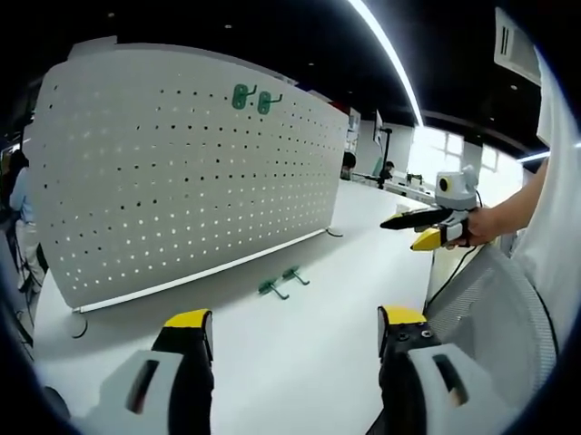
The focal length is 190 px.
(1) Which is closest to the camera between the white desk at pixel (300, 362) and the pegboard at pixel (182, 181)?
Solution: the white desk
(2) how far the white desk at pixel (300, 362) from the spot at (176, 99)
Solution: 38.2 centimeters
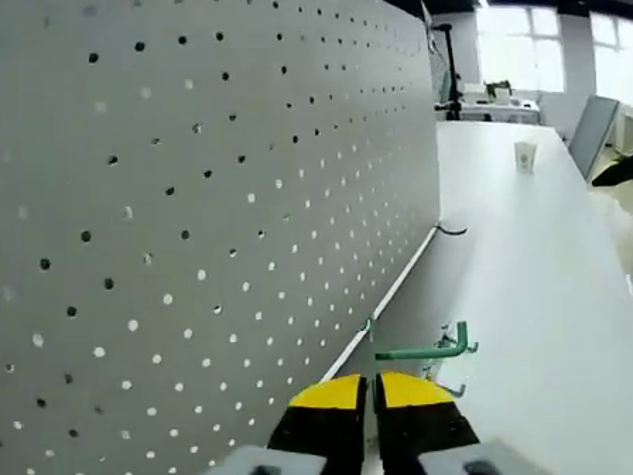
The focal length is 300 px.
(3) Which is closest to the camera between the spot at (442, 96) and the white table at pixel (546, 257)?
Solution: the white table at pixel (546, 257)
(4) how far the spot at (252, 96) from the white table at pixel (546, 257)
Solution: 45.8 centimeters
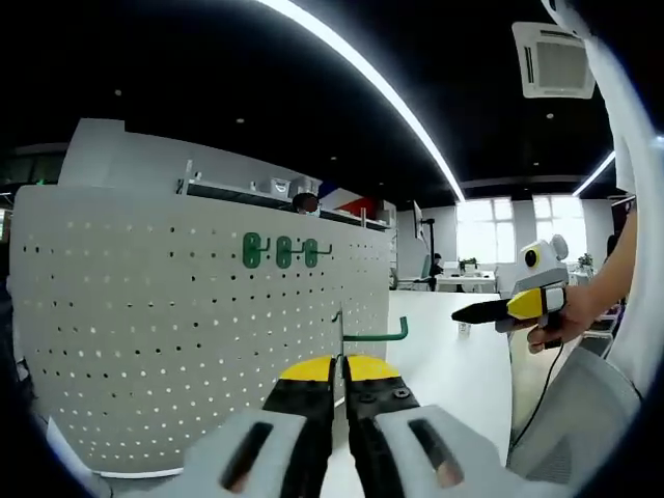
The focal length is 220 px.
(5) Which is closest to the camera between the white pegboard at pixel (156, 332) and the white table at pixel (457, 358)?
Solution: the white pegboard
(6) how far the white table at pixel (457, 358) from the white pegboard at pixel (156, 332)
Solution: 72.2 centimeters
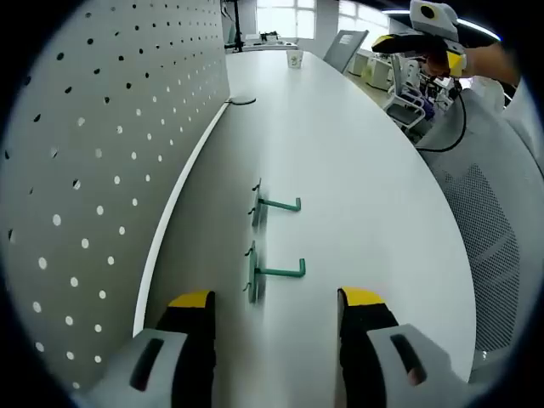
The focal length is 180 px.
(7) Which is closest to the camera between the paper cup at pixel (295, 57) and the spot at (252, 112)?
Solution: the spot at (252, 112)
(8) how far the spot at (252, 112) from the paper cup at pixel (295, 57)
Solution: 50.1 centimeters
